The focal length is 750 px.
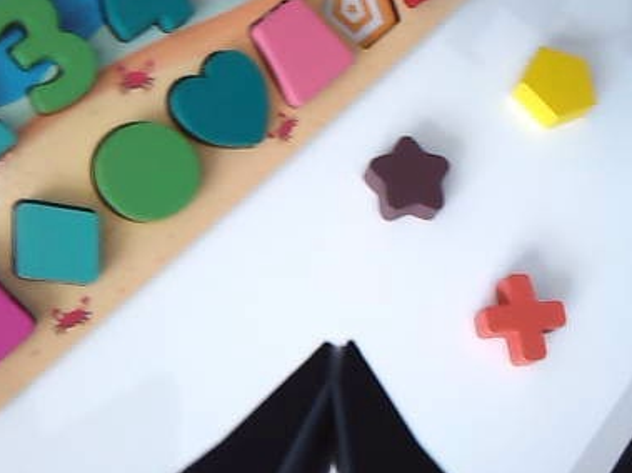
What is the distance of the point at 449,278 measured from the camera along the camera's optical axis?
29.8 cm

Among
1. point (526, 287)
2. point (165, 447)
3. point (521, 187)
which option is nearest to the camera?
point (165, 447)

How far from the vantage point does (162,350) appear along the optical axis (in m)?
0.271

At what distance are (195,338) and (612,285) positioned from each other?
172mm

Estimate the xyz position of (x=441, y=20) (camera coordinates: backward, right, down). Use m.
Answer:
(-0.334, 0.056, -0.096)

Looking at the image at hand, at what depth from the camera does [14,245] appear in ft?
0.859

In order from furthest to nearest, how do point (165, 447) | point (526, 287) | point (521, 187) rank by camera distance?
point (521, 187), point (526, 287), point (165, 447)

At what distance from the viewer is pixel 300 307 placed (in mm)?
284

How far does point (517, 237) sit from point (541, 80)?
7.1 cm

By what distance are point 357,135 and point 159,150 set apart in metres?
0.082

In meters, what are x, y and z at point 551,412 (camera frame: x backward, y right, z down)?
(-0.286, 0.091, 0.068)

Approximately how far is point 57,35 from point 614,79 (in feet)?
0.792

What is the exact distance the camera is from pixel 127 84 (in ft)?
0.924

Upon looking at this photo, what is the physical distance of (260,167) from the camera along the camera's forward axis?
11.69 inches

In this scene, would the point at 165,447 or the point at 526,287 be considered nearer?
the point at 165,447

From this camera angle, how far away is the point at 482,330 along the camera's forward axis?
285 mm

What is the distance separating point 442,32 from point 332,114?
0.071m

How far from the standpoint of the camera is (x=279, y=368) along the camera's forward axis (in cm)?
27.5

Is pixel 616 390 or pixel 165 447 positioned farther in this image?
pixel 616 390

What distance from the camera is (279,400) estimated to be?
97 millimetres

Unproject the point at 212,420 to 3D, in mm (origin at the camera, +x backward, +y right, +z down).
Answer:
(-265, -35, 64)

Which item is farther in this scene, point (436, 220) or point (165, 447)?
point (436, 220)

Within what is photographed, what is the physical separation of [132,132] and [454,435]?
0.160 m
